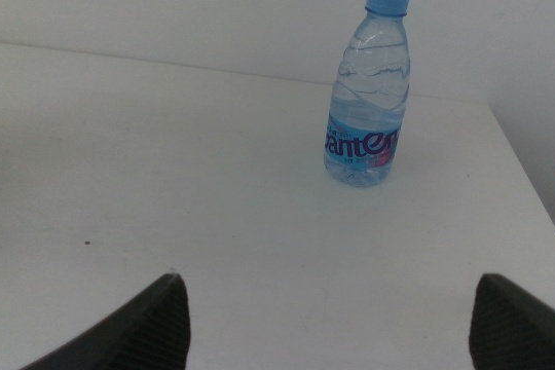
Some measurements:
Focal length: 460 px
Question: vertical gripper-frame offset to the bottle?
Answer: Up: 1.8 cm

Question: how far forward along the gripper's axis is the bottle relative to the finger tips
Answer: 28.8 cm

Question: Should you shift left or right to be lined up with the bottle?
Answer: Right

